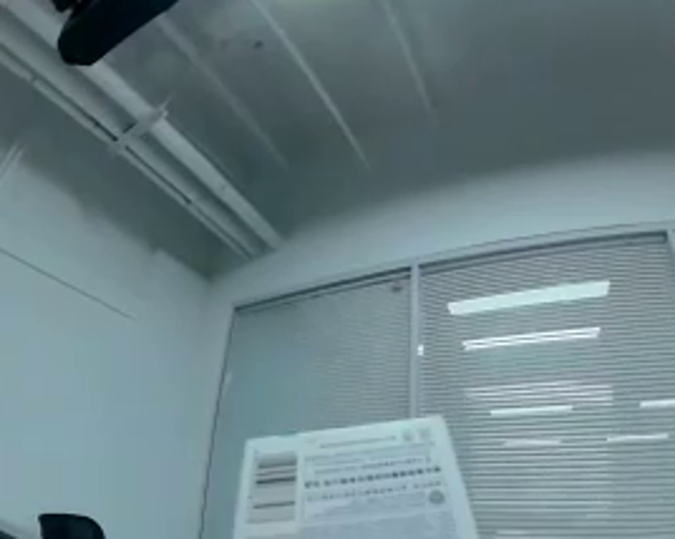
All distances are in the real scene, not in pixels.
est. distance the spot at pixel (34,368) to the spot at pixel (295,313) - 1.26 metres
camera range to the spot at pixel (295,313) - 1.97 metres
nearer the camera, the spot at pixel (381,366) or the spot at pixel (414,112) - The spot at pixel (381,366)
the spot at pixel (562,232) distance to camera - 1.47 metres
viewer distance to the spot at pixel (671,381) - 0.99 metres
